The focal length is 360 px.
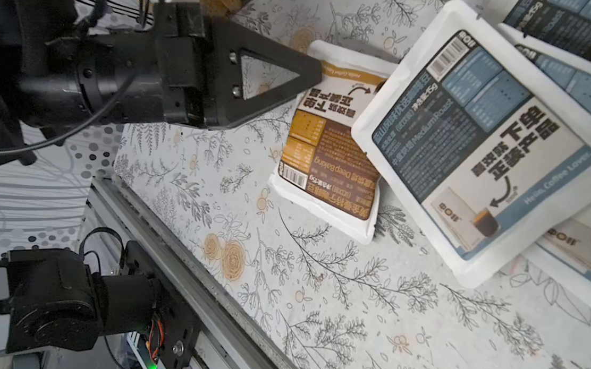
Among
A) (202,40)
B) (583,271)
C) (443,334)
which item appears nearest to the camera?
(583,271)

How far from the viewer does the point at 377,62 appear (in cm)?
27.0

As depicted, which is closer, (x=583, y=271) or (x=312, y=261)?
(x=583, y=271)

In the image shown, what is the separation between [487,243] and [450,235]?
2.0 cm

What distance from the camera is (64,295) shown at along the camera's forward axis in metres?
0.345

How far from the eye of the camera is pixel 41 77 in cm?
24.2

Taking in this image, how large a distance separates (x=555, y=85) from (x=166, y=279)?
42.4cm

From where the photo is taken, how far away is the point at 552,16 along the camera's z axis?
0.191 metres

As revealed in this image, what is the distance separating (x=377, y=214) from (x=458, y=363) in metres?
0.104

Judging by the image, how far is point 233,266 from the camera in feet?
1.203

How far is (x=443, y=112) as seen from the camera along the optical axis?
0.664 feet

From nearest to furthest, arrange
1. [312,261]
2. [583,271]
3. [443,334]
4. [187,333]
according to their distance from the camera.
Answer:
[583,271]
[443,334]
[312,261]
[187,333]

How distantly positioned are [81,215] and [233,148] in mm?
449

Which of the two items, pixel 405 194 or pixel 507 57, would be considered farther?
pixel 405 194

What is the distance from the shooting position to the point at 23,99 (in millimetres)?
246

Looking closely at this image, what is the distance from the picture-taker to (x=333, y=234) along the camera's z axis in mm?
285

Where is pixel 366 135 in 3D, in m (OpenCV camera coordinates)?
(0.049, -0.030, 0.241)

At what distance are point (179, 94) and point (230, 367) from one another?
0.250m

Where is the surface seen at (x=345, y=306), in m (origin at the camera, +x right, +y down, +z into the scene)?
(0.039, 0.087, 0.267)

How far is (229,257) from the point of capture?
0.373 metres

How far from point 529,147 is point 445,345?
4.74 inches

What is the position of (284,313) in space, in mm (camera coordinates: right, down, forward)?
(-9, 106, 308)

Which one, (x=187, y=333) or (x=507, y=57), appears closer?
(x=507, y=57)
